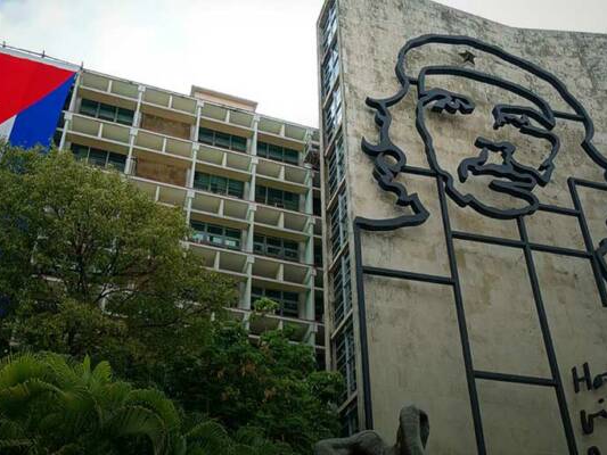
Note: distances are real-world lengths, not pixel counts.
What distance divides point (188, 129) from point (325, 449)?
30579mm

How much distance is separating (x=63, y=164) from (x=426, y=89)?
49.0ft

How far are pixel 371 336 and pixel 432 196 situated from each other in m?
6.16

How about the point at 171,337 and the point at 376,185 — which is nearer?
the point at 171,337

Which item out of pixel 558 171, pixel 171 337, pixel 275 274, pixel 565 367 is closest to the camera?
pixel 171 337

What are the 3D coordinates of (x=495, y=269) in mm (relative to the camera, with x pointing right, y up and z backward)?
(6064, -1316, -23238)

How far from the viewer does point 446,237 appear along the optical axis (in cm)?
2294

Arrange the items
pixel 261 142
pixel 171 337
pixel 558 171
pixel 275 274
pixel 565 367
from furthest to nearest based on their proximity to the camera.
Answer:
pixel 261 142 > pixel 275 274 > pixel 558 171 > pixel 565 367 > pixel 171 337

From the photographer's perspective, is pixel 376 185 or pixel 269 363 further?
pixel 376 185

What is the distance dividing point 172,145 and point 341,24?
12952 millimetres

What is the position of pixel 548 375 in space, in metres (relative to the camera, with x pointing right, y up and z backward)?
(6.92, -4.22, -20.95)

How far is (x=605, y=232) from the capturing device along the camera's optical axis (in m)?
25.9

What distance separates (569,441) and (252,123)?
87.0 ft

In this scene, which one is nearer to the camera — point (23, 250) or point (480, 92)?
point (23, 250)

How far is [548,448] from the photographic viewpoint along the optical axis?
19683 mm

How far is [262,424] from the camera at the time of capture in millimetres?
16757

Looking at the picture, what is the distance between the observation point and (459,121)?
1086 inches

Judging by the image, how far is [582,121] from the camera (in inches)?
1164

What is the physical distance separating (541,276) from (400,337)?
5.90m

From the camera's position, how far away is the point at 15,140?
28.2 m

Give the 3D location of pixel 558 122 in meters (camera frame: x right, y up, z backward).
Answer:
(10.18, 4.22, -29.61)

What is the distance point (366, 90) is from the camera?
88.8ft

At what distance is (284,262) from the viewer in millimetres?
35315
